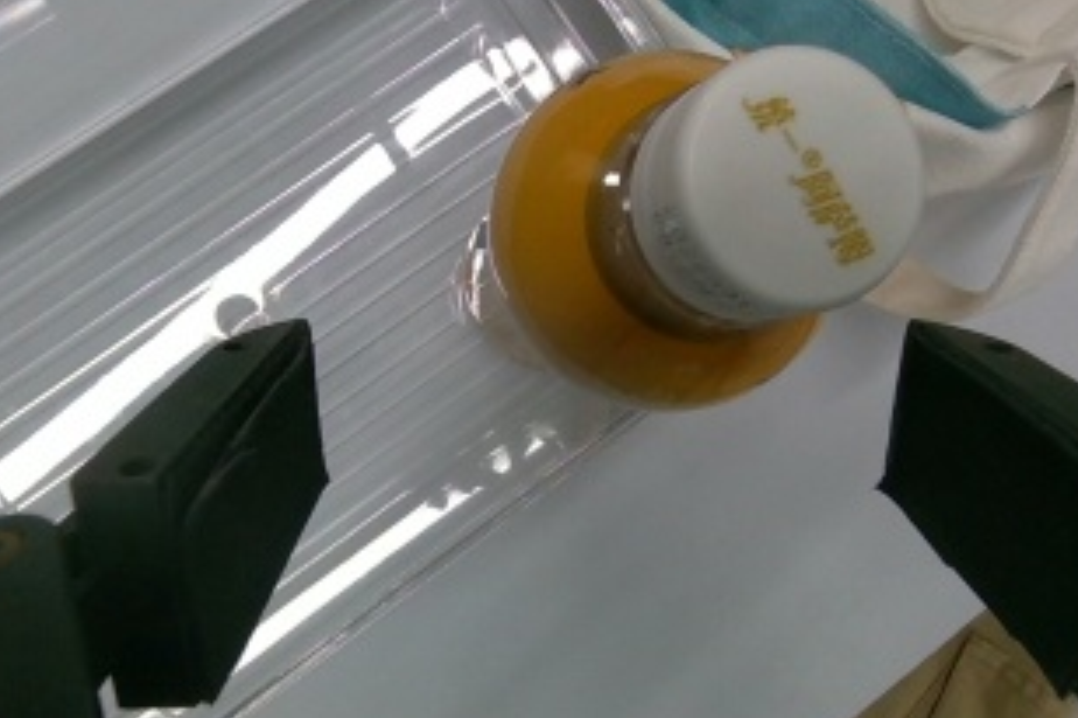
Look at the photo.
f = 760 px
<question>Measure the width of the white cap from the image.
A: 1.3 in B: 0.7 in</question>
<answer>A</answer>
